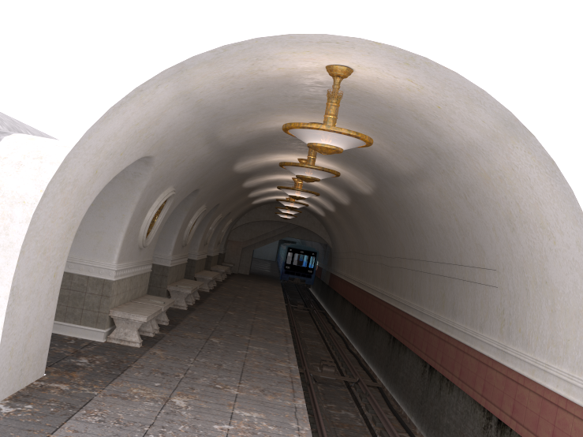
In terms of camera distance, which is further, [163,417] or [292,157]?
[292,157]

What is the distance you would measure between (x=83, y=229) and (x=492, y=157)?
6.21 metres

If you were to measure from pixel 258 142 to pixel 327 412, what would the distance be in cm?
549

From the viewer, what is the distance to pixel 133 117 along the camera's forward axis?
286 inches

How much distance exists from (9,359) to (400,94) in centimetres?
509

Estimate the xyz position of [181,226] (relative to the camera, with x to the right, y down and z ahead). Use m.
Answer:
(-2.66, 0.20, 16.84)

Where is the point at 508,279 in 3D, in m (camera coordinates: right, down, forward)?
(2.82, 0.80, 9.23)

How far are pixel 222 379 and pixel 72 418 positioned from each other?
3262 mm

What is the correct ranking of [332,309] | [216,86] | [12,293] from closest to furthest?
1. [12,293]
2. [216,86]
3. [332,309]

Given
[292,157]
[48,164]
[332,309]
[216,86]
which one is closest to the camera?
[216,86]

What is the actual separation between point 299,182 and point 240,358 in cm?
570

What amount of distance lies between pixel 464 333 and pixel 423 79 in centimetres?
527

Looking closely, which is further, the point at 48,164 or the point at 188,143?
the point at 188,143

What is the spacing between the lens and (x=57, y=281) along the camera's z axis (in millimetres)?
7871

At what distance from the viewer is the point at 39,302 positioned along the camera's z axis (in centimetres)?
736

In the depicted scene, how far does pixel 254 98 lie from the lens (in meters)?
9.20

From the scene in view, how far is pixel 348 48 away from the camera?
6962 mm

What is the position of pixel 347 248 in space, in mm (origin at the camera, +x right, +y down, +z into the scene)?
(2253, 1229, 28368)

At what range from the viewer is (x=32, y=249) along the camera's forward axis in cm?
676

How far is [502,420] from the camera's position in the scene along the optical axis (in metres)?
8.90

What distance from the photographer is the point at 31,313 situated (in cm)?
714

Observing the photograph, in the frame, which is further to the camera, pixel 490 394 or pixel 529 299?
pixel 490 394

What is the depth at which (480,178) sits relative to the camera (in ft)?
28.8
